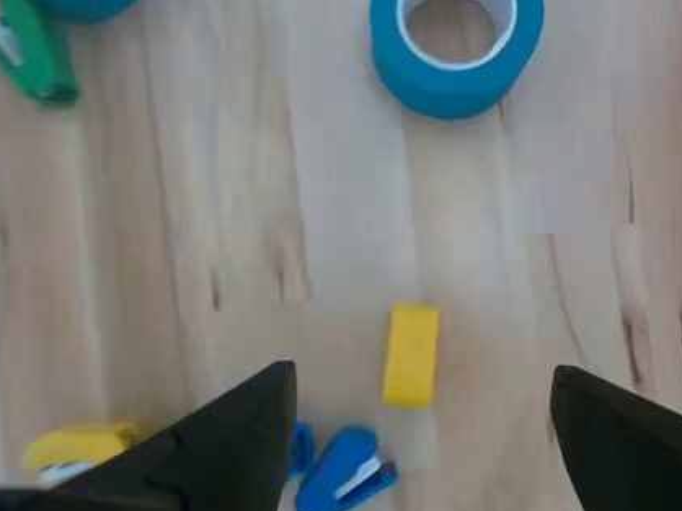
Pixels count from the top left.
Is the robot's tool lined up with the point located at [341, 474], allowing 5 centimetres of error? (Y/N)
N.
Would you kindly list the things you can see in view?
Blue roll, yellow block, small blue, green and yellow gadgets, black gripper fingers.
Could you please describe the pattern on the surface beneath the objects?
It has a pale wood grain with darker streaks and small marks.
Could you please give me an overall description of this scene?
The camera looks down at a tabletop with a few small, colorful items spread across it. Some items are cut off by the edges of the picture, and others are fully visible. Two dark gripper fingers reach in from the lower left and lower right.
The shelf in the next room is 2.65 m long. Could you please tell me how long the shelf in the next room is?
2.65 m
